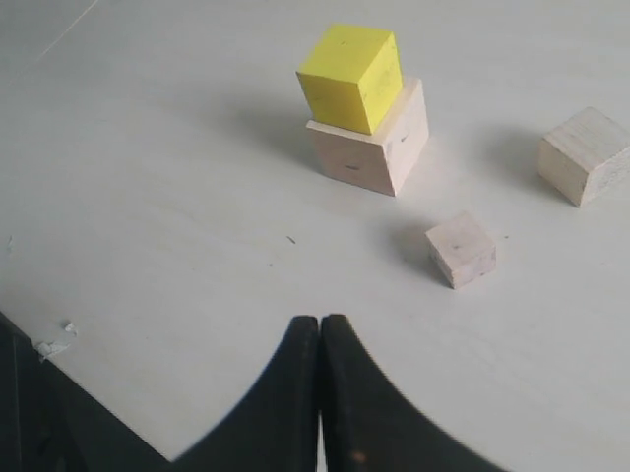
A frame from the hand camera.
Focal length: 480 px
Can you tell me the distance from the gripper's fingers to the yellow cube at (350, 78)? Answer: About 29.3 cm
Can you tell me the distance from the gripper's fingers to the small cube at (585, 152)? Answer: About 34.5 cm
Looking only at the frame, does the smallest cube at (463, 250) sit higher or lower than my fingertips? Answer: Higher
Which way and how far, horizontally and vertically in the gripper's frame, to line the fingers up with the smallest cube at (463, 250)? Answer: 11.8 cm to the right, 8.3 cm down
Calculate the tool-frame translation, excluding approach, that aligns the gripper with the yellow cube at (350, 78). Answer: 3.1 cm to the right, 4.4 cm up
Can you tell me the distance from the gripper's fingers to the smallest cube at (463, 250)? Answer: About 28.5 cm
